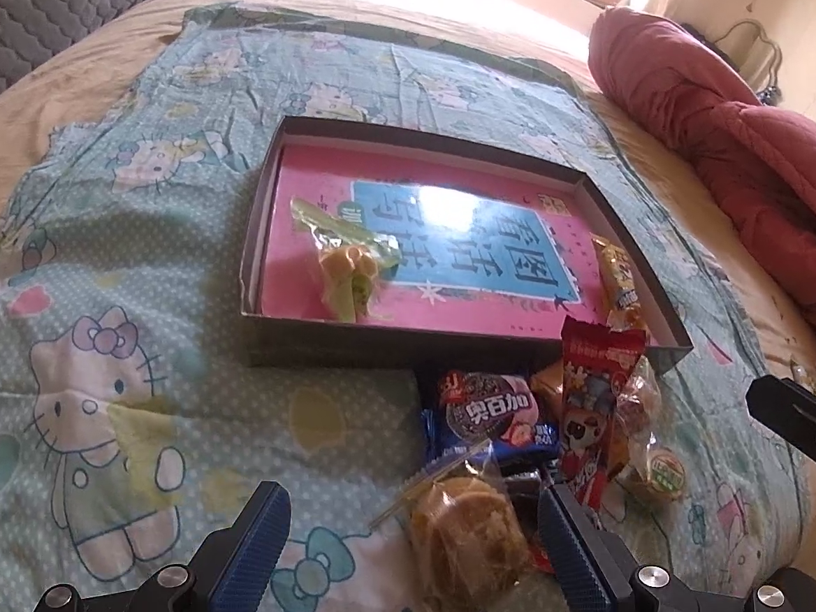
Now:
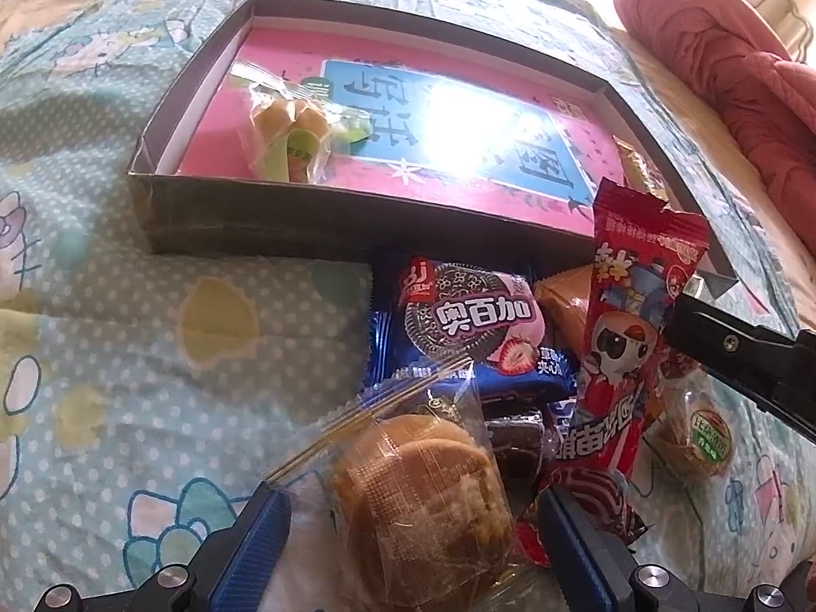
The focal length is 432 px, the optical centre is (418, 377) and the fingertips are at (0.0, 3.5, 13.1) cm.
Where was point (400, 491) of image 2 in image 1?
[457, 523]
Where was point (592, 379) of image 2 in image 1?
[565, 452]
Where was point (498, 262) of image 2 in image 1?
[504, 365]
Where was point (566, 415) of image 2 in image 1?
[556, 470]
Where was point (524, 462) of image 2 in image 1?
[529, 503]
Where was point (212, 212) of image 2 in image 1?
[303, 341]
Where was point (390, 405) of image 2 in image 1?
[443, 473]
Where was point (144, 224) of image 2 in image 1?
[248, 346]
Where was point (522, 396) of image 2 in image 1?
[525, 460]
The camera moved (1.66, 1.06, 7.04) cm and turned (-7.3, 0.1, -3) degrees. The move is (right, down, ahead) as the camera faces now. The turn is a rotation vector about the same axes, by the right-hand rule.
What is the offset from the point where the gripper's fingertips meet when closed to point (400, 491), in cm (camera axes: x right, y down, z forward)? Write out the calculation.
Same point in image 1: (457, 523)
Lens distortion: small
Corrected for the turn = (457, 523) rotated by (7.3, -0.1, 3) degrees = (449, 466)
Disparity in x = 449 - 400 = 49 px
Pixels from centre = 449 - 418 = 31 px
Depth = (focal length * move right - pixels from centre * move ahead) / disparity = (432 * 1.66 - 31 * 7.04) / 49 = (717.12 - 218.24) / 49 = 498.88 / 49 = 10.2 cm
Right of the camera = (x - centre x) * depth / focal length = (400 - 418) * 10.2 / 432 = -0.4 cm
Down from the camera = (y - centre y) * depth / focal length = (491 - 377) * 10.2 / 432 = 2.7 cm
Offset = (right, down, depth) - fingertips = (-0.4, 2.7, 10.2) - (0.0, 3.5, 13.1) = (-0.4, -0.8, -2.9) cm
Between the fingers? maybe
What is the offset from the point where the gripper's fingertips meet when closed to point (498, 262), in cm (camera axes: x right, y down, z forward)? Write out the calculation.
Same point in image 1: (504, 365)
Lens distortion: too large to triangulate
Depth by eye ~ 16.8 cm
Right of the camera ~ 3.2 cm
Down from the camera ~ -4.6 cm
Offset = (right, down, depth) - fingertips = (3.2, -4.6, 16.8) - (0.0, 3.5, 13.1) = (3.2, -8.1, 3.7) cm
Between the fingers? no
